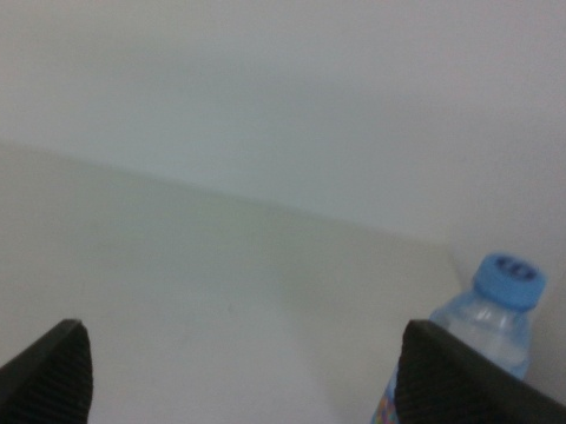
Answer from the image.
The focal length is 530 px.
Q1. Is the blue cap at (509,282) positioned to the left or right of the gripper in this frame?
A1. right

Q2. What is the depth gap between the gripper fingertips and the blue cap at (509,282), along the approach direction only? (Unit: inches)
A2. 4.7 in

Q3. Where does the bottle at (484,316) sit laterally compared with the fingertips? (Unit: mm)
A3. 122 mm to the right

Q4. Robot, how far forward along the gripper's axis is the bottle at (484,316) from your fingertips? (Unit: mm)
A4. 130 mm

